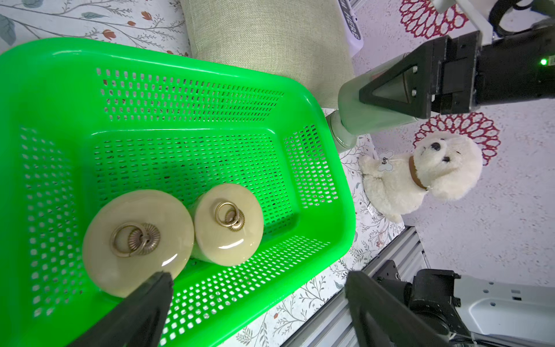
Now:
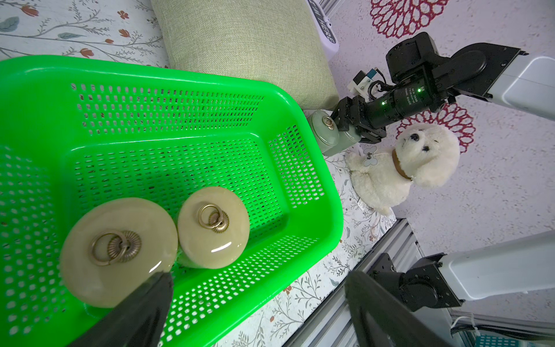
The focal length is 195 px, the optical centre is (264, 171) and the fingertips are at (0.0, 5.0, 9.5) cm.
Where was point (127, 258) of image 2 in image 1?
[147, 251]
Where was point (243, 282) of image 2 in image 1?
[253, 280]
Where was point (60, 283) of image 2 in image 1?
[79, 266]
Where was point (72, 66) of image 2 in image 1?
[99, 51]
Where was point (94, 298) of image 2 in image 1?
[110, 285]
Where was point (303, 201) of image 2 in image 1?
[315, 203]
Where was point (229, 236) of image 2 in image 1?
[244, 235]
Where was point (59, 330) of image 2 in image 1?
[77, 312]
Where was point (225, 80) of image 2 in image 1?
[248, 74]
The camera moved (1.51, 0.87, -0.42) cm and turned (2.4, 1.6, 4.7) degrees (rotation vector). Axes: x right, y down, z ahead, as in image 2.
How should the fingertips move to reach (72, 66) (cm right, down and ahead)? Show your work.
In image 1: (99, 51)
Lens distortion: small
Corrected for the turn = (99, 51) rotated by (-2.4, -1.6, -4.7) degrees = (84, 73)
Shift in x = 84 - 72 = 12 px
Pixels from centre = 84 - 264 = -180 px
Depth = (focal length · move right - pixels from centre · move ahead) / shift = (195 · 1.51 - (-180) · (-0.42)) / 12 = (294.45 - 75.6) / 12 = 218.85 / 12 = 18.2 cm
Right of the camera ≈ -18.0 cm
Down from the camera ≈ -9.2 cm
From the fingertips = (right, down, depth) - fingertips = (-18.0, -9.2, 18.2) - (0.0, 5.0, 9.5) = (-18.0, -14.2, 8.7) cm
If I closed now, would that point be between the fingertips? no
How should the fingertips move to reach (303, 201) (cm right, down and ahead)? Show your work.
In image 1: (315, 203)
Lens distortion: small
Corrected for the turn = (315, 203) rotated by (-2.4, -1.6, -4.7) degrees = (312, 207)
Shift in x = 312 - 303 = 9 px, too small to triangulate
Depth by eye ≈ 35.4 cm
Right of the camera ≈ 7.1 cm
Down from the camera ≈ 5.2 cm
From the fingertips = (right, down, depth) - fingertips = (7.1, 5.2, 35.4) - (0.0, 5.0, 9.5) = (7.1, 0.2, 25.9) cm
If I closed now, would that point be between the fingertips? no
